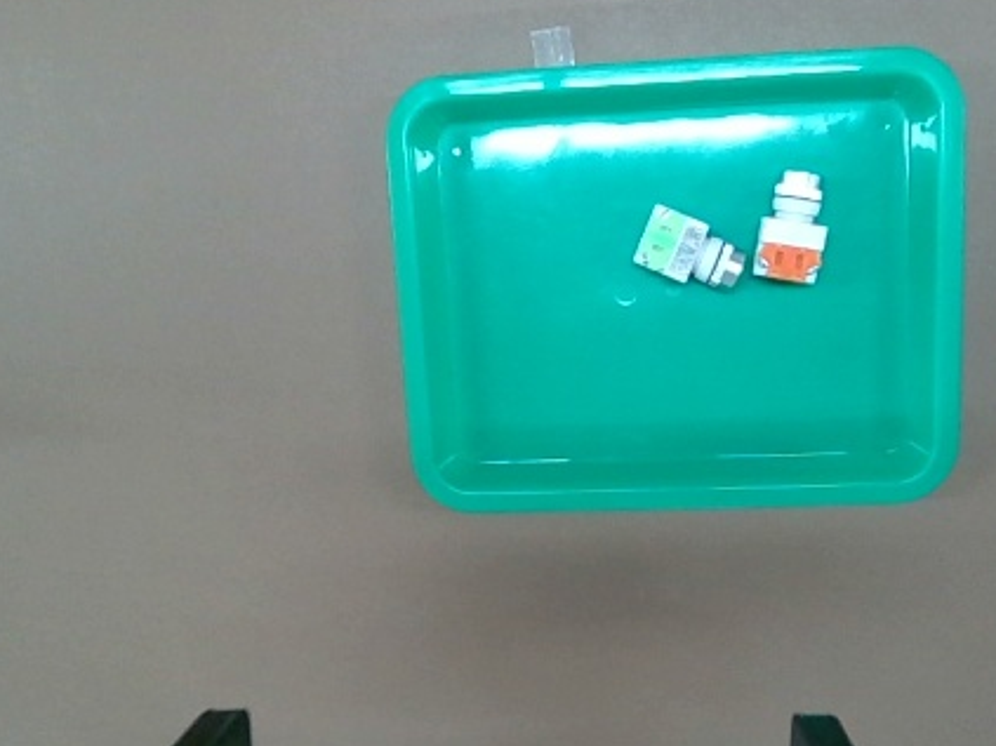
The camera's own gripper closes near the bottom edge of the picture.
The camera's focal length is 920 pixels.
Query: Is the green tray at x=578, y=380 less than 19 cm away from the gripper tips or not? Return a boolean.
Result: False
